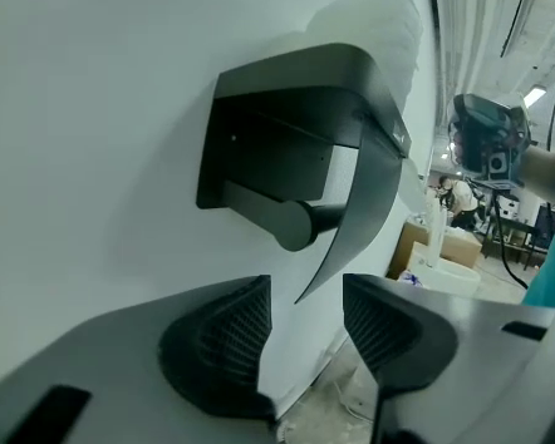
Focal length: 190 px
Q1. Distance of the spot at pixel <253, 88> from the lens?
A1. around 8.3 centimetres

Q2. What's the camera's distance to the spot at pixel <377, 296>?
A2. around 7.0 centimetres

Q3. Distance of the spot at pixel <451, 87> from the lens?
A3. around 142.3 centimetres

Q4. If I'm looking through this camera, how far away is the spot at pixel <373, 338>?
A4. around 7.5 centimetres

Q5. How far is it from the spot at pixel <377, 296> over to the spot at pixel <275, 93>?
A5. around 10.3 centimetres

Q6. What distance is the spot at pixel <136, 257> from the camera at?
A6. around 11.3 centimetres

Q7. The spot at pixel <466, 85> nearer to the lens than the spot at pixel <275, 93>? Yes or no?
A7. no

